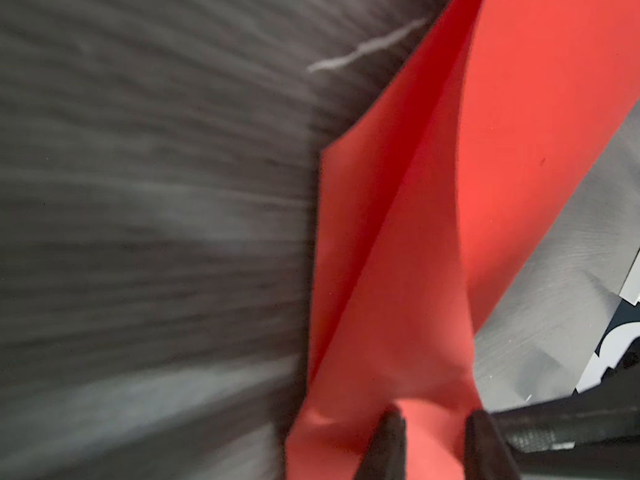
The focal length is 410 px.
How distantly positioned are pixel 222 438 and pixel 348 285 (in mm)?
35

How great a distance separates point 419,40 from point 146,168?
44mm

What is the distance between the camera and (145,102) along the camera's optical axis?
4.9 cm

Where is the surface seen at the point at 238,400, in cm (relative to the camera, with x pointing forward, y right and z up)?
(8.4, -1.3, -2.7)

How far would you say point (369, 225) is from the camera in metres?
0.078

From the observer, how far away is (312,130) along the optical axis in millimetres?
63

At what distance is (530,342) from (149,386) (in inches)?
9.01

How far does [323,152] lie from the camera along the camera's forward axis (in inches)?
2.59

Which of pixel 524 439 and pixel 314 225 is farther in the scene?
pixel 524 439

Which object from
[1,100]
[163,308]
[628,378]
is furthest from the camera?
[628,378]

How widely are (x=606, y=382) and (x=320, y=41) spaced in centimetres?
12.1

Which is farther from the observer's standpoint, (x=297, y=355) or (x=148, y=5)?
(x=297, y=355)

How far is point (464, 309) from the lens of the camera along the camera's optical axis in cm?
7.7

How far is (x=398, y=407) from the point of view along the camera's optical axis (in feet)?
0.299

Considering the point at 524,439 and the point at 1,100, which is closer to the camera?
the point at 1,100

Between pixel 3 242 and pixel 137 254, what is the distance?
0.039 ft

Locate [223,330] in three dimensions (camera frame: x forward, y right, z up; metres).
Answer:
(0.073, -0.014, -0.013)

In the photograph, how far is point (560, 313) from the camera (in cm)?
26.4

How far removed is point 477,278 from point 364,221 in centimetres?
5.7

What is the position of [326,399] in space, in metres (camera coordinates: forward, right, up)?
(0.089, 0.003, -0.030)

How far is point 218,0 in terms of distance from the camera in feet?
0.156

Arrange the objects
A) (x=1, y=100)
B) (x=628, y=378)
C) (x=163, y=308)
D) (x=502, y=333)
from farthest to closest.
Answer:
(x=502, y=333)
(x=628, y=378)
(x=163, y=308)
(x=1, y=100)

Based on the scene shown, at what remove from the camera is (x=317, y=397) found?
0.293 ft
